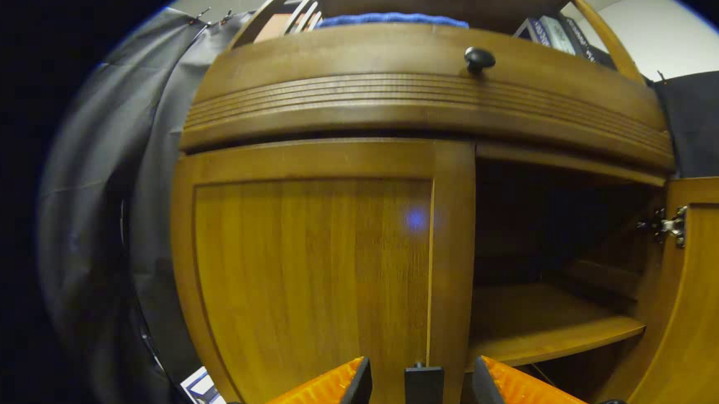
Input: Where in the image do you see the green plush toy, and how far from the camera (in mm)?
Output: This image doesn't seem to have a green plush toy in it.
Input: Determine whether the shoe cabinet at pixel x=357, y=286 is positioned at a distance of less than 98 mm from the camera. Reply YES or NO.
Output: NO.
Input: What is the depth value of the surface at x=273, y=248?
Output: 192 mm.
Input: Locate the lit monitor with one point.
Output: I don't see a lit monitor.
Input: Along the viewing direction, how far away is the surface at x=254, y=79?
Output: 204 mm.
